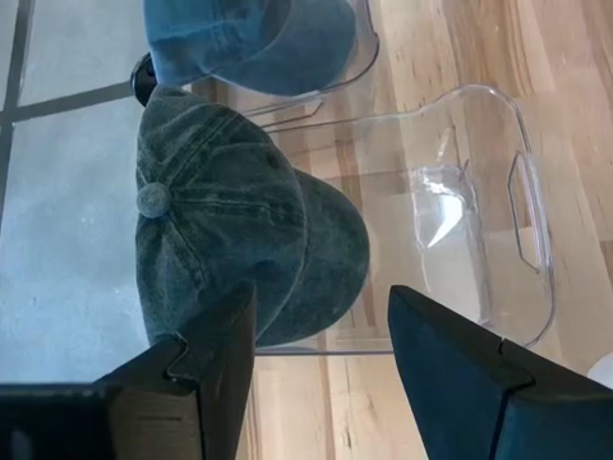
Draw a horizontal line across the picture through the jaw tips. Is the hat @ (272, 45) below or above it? above
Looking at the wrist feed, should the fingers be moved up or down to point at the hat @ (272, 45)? up
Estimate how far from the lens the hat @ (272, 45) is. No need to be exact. 357 mm
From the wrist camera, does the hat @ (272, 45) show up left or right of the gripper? left
